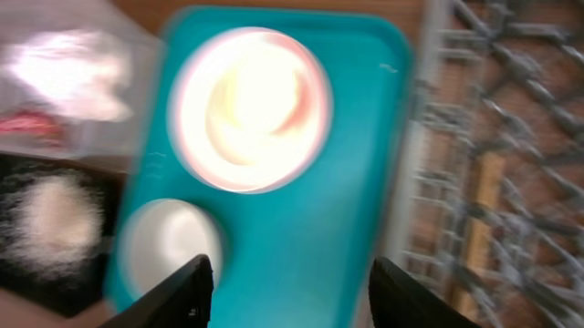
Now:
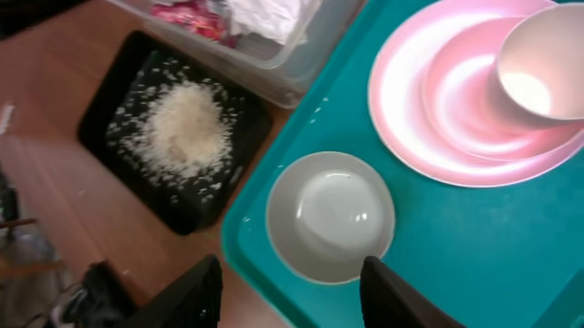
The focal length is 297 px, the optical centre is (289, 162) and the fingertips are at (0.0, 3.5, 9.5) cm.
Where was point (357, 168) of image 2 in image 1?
[182, 206]
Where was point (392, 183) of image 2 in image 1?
[224, 206]
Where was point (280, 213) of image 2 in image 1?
[146, 261]
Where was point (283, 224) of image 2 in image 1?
[150, 268]
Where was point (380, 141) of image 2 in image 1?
[196, 179]
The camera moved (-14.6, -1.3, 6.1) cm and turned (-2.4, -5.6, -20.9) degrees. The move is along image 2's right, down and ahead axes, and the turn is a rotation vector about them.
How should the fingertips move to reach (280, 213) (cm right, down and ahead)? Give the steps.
In image 1: (146, 261)
Lens distortion: small
With the camera's turn undone = (146, 261) rotated by (2.4, 5.6, 20.9) degrees = (159, 194)
Shift in x = 159 - 280 = -121 px
Pixels from centre = 159 - 289 = -130 px
Depth = (focal length × move right - pixels from centre × move ahead) / shift = (297 × (-14.6) - (-130) × 6.1) / (-121) = (-4336.2 - (-793)) / (-121) = -3543.2 / (-121) = 29.3 cm
Right of the camera = (x - centre x) × depth / focal length = (280 - 289) × 29.3 / 297 = -0.9 cm
Down from the camera = (y - centre y) × depth / focal length = (213 - 162) × 29.3 / 297 = 5.0 cm
From the fingertips = (right, down, depth) - fingertips = (-0.9, 5.0, 29.3) - (0.0, 3.5, 9.5) = (-0.9, 1.5, 19.8) cm
Between the fingers? no
